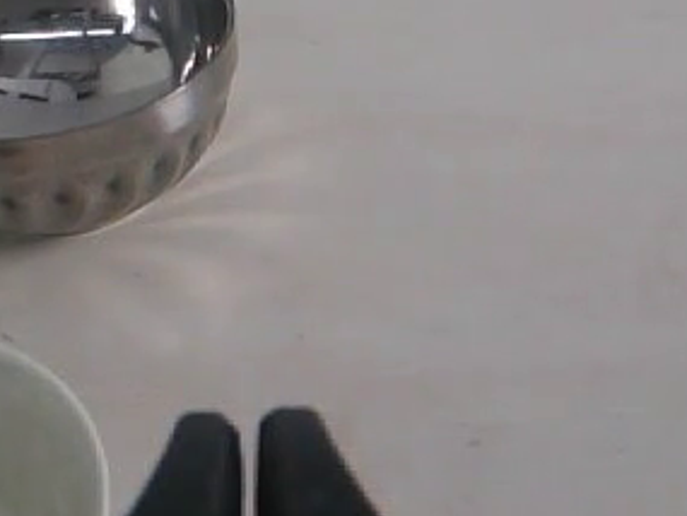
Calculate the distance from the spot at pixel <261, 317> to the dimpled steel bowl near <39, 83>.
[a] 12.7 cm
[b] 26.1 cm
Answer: [a] 12.7 cm
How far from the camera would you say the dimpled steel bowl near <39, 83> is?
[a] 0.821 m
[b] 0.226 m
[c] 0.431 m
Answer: [c] 0.431 m
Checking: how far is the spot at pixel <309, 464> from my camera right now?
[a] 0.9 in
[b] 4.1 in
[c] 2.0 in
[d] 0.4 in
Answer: [b] 4.1 in
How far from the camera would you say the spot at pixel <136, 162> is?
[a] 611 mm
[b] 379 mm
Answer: [b] 379 mm
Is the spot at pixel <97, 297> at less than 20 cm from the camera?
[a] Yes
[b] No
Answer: [b] No
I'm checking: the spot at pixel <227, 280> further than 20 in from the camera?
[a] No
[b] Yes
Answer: [a] No
